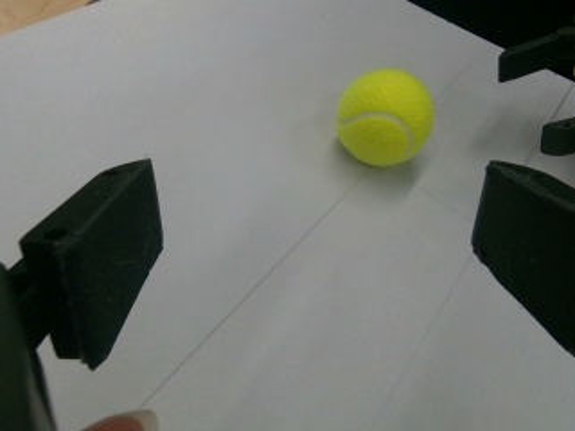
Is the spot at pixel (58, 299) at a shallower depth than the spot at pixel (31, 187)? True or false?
true

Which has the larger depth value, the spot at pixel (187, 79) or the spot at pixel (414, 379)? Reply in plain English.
That's the spot at pixel (187, 79).

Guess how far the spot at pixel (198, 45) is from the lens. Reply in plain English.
Approximately 348 mm.

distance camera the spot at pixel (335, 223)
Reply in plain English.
259 mm or so.

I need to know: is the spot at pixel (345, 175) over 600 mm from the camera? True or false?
false

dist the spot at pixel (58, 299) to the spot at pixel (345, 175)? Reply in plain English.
Roughly 235 mm.

